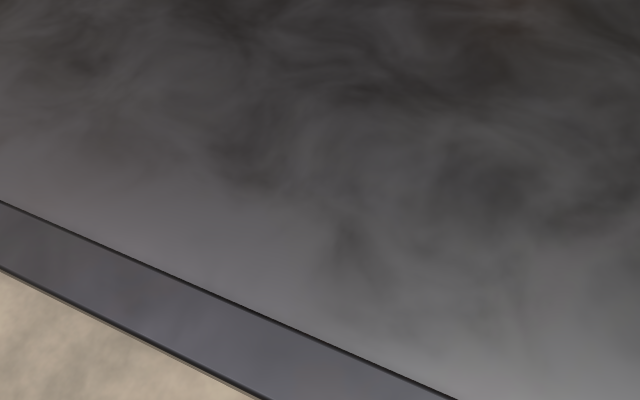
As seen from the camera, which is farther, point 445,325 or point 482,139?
point 482,139

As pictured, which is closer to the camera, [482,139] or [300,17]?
[482,139]

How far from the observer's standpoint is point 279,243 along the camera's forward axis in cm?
20.1

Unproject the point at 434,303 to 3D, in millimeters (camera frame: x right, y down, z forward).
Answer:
(48, 43, 180)

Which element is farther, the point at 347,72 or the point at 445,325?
the point at 347,72

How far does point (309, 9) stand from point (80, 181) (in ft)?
0.589

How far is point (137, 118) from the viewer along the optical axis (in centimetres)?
25.1

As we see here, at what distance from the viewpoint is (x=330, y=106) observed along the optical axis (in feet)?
0.799

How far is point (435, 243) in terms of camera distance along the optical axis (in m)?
0.194

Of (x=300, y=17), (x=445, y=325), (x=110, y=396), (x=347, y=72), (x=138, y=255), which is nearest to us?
(x=445, y=325)

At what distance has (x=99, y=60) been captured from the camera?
0.282 m

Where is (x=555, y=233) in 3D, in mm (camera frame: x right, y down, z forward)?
(104, 15, 192)

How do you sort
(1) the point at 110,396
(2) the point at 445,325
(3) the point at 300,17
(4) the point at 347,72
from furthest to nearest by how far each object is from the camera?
(1) the point at 110,396
(3) the point at 300,17
(4) the point at 347,72
(2) the point at 445,325

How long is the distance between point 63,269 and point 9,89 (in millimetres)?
172

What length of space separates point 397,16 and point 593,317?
0.676ft

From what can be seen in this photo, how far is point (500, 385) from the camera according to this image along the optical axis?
0.162 meters

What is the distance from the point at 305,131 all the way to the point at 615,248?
0.155 m

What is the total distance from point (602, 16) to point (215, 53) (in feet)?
0.786

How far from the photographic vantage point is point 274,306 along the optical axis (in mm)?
185

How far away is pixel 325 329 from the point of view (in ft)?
0.585

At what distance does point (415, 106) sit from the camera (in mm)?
238

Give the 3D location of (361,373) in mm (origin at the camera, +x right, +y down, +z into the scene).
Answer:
(13, 56, 140)

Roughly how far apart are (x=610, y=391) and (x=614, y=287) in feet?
0.137
